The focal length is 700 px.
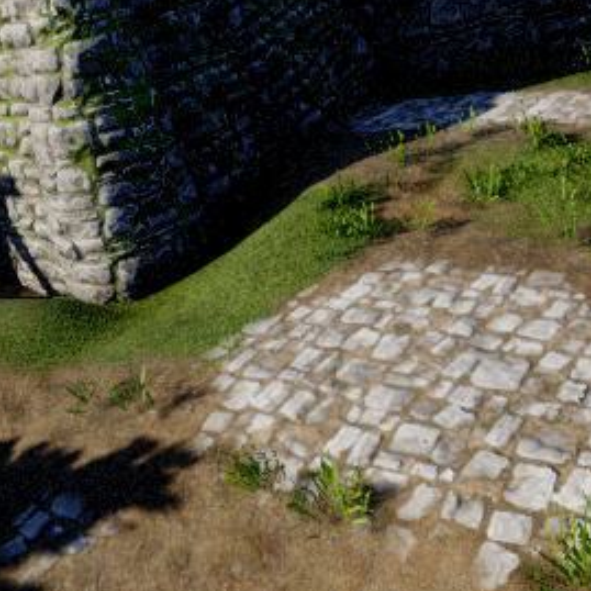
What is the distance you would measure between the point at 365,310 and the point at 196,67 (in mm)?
5501

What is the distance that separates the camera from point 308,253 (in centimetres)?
934

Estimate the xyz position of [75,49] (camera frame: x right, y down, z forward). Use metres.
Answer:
(-3.02, -3.36, 9.22)

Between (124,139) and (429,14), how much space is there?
786 centimetres

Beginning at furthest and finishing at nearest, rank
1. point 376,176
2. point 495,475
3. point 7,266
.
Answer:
point 7,266, point 376,176, point 495,475

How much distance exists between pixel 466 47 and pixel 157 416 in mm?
10738

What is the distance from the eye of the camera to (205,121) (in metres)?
11.1

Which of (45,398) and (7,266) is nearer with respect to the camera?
(45,398)

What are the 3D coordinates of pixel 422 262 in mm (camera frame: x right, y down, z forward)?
(1458, -403, 8473)

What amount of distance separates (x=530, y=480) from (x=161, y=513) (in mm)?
2932

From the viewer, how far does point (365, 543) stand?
5.20 m

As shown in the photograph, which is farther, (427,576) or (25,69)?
(25,69)

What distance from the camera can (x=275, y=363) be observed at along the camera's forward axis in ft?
23.5

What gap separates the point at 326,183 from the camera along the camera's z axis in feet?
34.8

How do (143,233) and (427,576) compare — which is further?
(143,233)

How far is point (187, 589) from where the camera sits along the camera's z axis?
17.5ft

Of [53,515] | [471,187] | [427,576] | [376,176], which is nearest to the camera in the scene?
[427,576]

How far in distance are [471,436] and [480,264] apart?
9.59 ft

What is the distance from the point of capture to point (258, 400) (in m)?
6.70

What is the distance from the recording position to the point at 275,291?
871 centimetres

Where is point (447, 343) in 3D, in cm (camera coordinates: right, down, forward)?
(140, 45, 688)

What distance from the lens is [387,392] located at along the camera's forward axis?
252 inches

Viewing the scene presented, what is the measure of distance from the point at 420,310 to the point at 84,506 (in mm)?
3844
